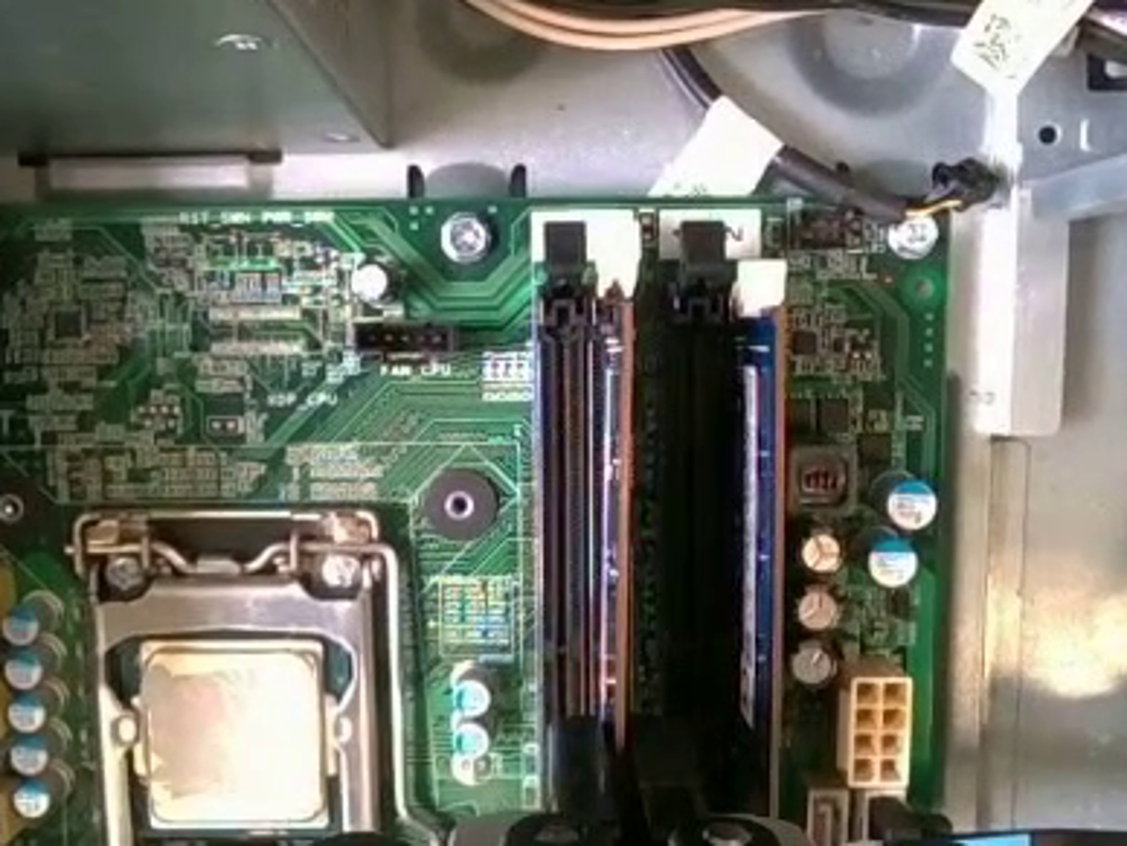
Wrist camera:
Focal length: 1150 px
**Question:** Tell me the actual length of the white power connector. Use millimetres.
**Answer:** Approximately 20 mm.

**Question:** distance camera the processor
Use millimetres.
**Answer:** Approximately 190 mm.

**Question:** How wide does the white power connector measure? Use millimetres.
**Answer:** Approximately 12 mm.

**Question:** If I'm looking through this camera, how far away is the white power connector? Use millimetres.
**Answer:** Approximately 184 mm.

**Question:** Can you measure the processor near (233, 731) to the white power connector near (872, 722)? Use millimetres.
**Answer:** Approximately 104 mm.

